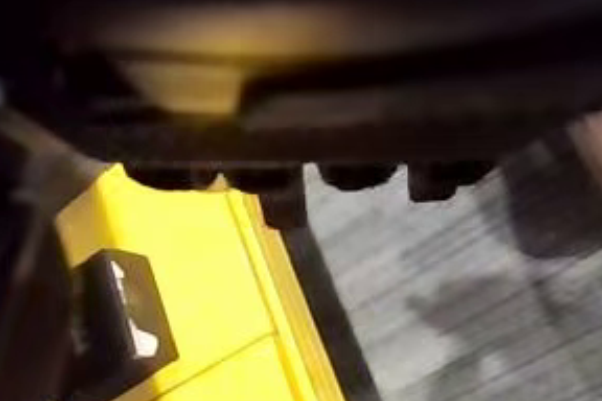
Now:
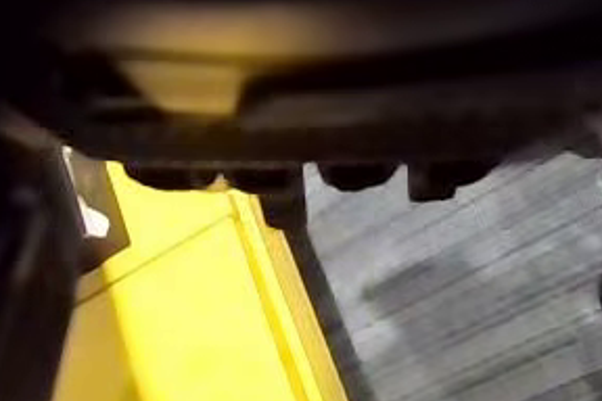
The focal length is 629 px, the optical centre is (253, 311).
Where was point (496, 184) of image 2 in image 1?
[535, 276]
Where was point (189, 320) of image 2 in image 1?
out of view
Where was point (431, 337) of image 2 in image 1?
out of view
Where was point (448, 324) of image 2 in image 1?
out of view
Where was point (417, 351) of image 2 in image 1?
out of view
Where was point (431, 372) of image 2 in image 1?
out of view
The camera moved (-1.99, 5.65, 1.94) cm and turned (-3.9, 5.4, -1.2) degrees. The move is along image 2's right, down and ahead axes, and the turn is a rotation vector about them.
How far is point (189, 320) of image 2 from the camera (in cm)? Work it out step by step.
Match in image 1: out of view, so can't triangulate
Estimated depth ~ 50.3 cm
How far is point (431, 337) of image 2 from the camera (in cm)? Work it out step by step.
Match in image 1: out of view, so can't triangulate
Estimated depth ~ 65.2 cm
